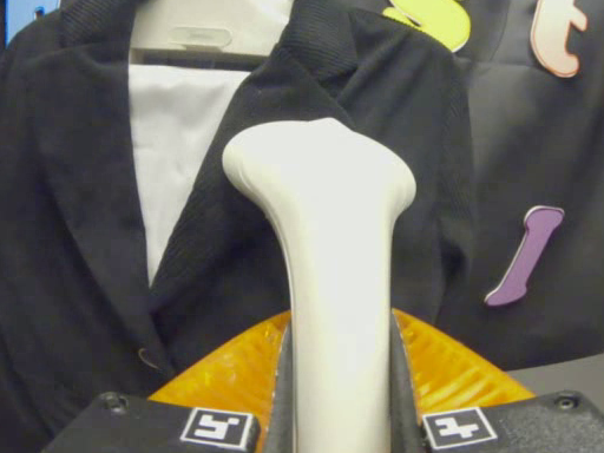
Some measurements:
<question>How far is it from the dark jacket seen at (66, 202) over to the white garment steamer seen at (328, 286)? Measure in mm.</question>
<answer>Around 184 mm.</answer>
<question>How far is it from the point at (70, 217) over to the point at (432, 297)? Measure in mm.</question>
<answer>Around 248 mm.</answer>
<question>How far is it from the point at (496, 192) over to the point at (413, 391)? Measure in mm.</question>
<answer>Around 731 mm.</answer>
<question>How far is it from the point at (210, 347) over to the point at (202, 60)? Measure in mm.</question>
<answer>Around 222 mm.</answer>
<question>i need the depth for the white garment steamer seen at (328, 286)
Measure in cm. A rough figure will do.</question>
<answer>The white garment steamer seen at (328, 286) sits about 13 cm away.</answer>
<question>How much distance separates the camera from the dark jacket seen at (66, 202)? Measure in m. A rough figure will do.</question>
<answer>About 0.22 m from the camera.</answer>
